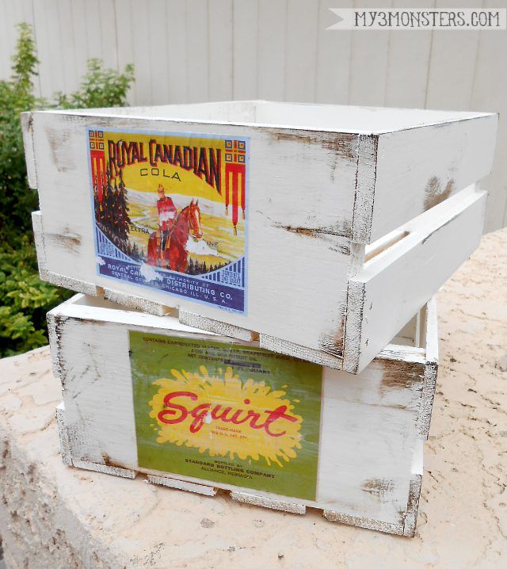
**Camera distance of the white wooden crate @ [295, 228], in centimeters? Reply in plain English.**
The white wooden crate @ [295, 228] is at a depth of 73.0 centimeters.

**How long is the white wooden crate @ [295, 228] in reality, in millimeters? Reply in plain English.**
Measured end to end, the white wooden crate @ [295, 228] is approximately 380 millimeters.

